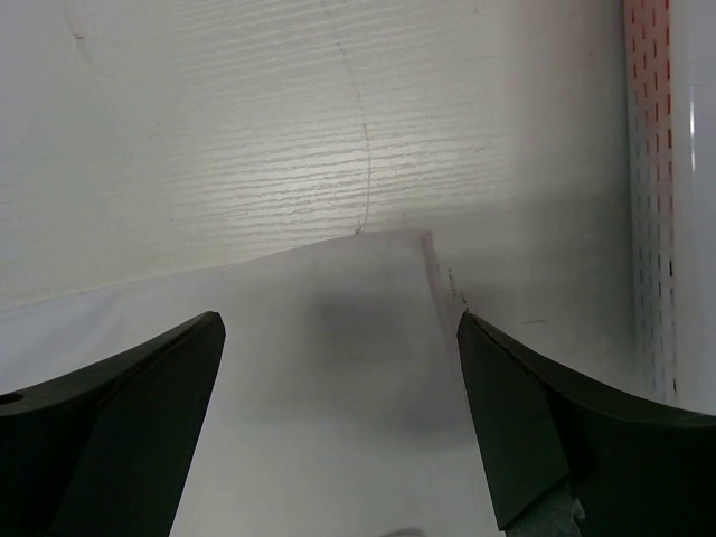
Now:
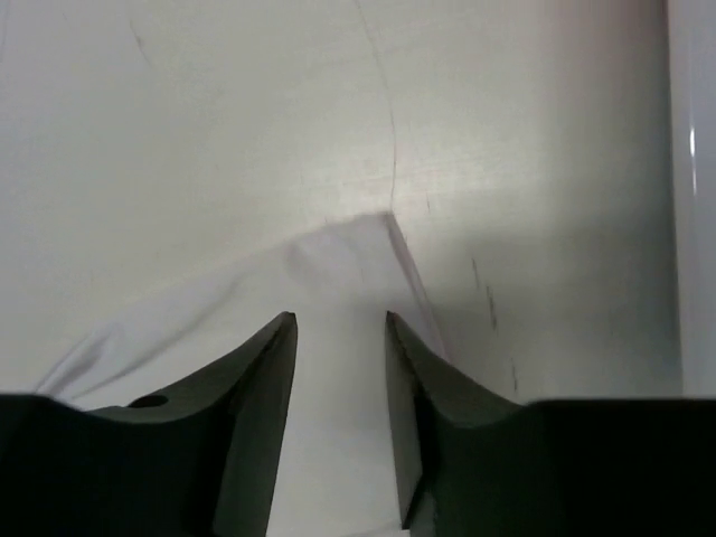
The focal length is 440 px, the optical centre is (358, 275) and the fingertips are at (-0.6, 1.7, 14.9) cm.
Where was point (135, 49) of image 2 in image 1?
[71, 46]
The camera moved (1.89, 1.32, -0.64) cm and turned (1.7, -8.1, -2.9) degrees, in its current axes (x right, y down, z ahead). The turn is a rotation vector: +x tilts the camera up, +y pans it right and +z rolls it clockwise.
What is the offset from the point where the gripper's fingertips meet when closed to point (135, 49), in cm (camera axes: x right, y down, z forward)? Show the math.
Match in image 1: (71, 46)
Lens distortion: small
Without the rotation = (71, 46) rotated by (-1.7, 8.1, 2.9) degrees = (166, 67)
Shift in x = 166 - 135 = 31 px
Pixels from centre = 166 - 358 = -192 px
Depth = (focal length * move right - pixels from centre * move ahead) / shift = (440 * 1.89 - (-192) * (-0.64)) / 31 = (831.6 - 122.88) / 31 = 708.72 / 31 = 22.9 cm
Right of the camera ≈ -11.8 cm
Down from the camera ≈ -11.9 cm
From the fingertips = (right, down, depth) - fingertips = (-11.8, -11.9, 22.9) - (-0.6, 1.7, 14.9) = (-11.2, -13.6, 8.0) cm
Between the fingers? no
